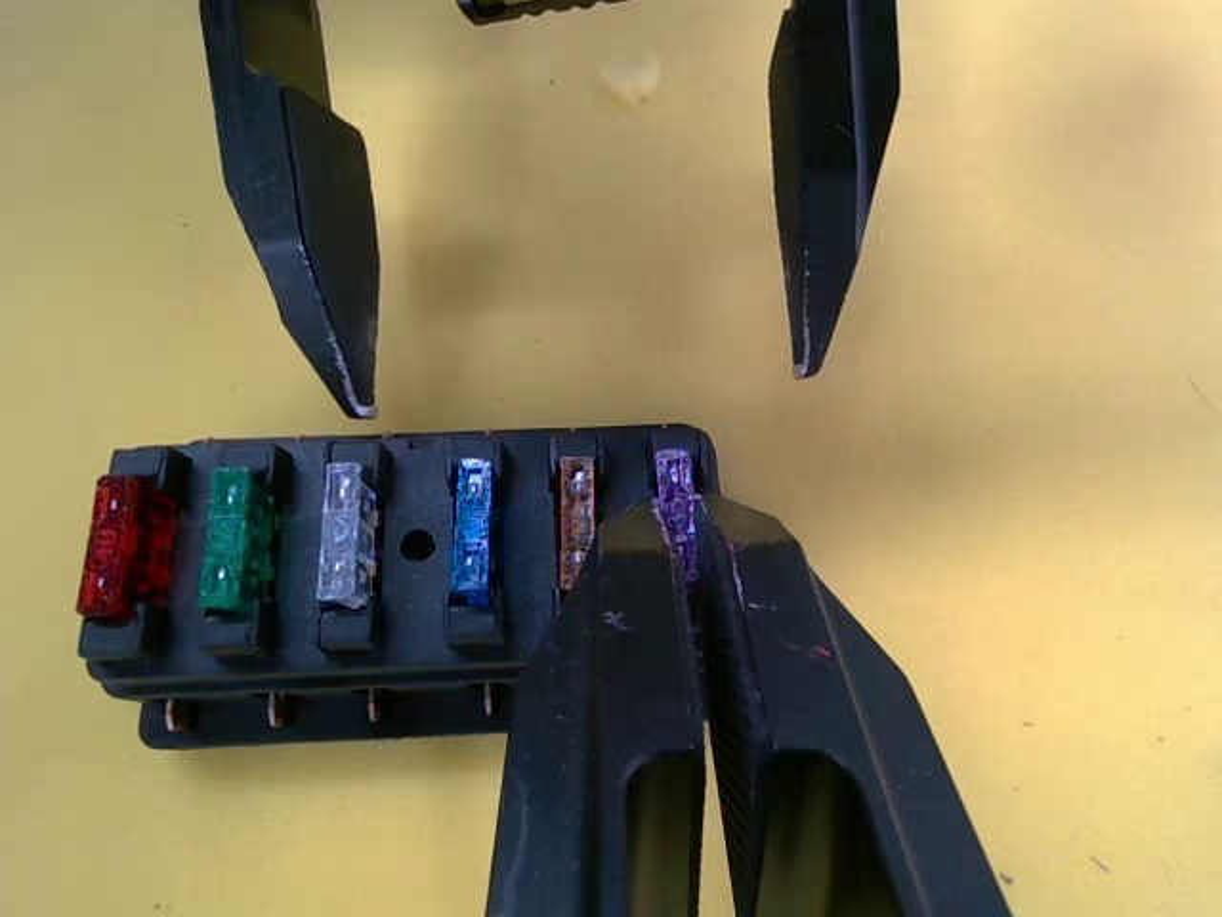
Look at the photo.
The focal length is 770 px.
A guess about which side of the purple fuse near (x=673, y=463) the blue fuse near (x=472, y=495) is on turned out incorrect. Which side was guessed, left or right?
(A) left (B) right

B

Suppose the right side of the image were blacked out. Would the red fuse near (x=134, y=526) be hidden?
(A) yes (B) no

B

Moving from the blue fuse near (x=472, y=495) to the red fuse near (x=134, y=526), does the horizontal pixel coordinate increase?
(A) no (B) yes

A

